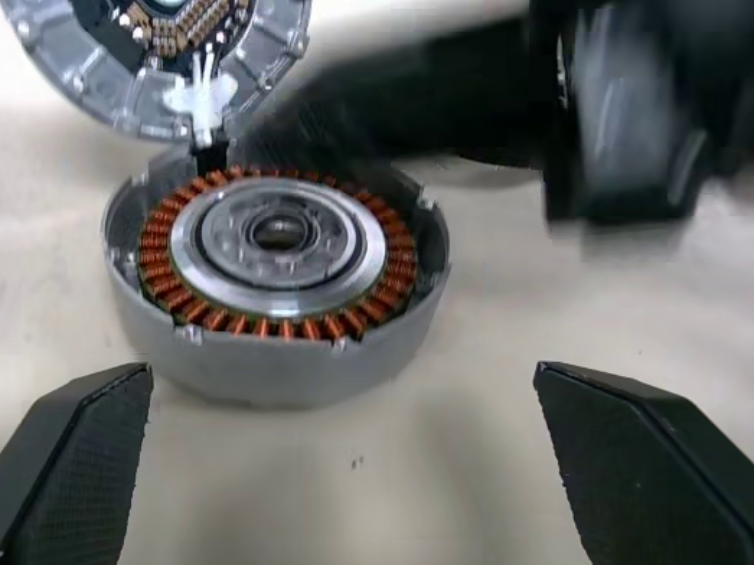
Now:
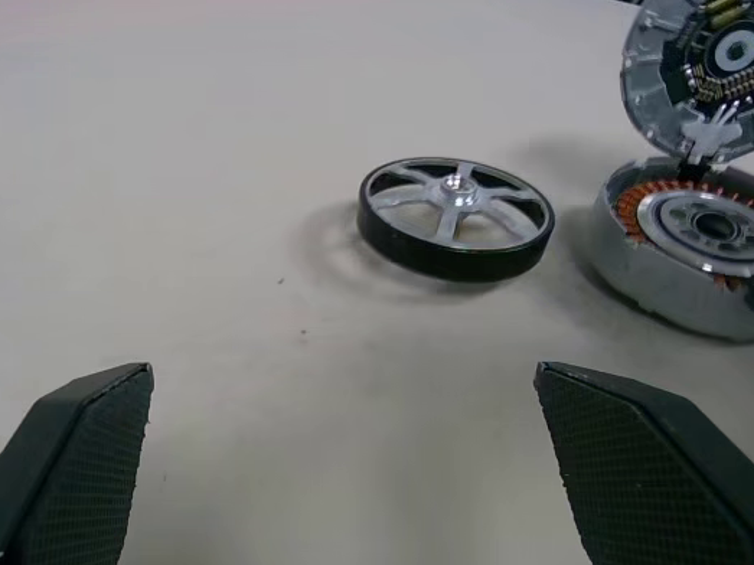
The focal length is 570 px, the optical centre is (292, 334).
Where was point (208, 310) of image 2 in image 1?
hidden
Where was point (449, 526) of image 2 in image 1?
[461, 376]
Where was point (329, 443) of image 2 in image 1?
hidden
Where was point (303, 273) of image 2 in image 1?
hidden
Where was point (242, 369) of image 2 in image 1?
hidden
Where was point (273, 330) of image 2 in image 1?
hidden
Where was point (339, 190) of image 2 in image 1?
hidden
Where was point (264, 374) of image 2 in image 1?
hidden
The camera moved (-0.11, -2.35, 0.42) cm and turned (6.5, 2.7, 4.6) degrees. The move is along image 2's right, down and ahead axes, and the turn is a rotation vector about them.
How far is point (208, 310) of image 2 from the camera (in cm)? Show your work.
Same point in image 1: hidden, so can't triangulate
Depth ~ 20.0 cm
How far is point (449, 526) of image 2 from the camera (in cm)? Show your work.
Same point in image 1: (461, 376)
Lens distortion: small
With the camera's turn undone = (461, 376) rotated by (-6.5, -2.7, -4.6) degrees = (440, 428)
Disparity in y = 428 - 526 = -98 px
Pixels from centre = 428 - 334 = 94 px
Depth = (focal length * move down - pixels from centre * move ahead) / disparity = (570 * (-2.35) - 94 * 0.42) / (-98) = (-1339.5 - 39.48) / (-98) = -1378.98 / (-98) = 14.1 cm
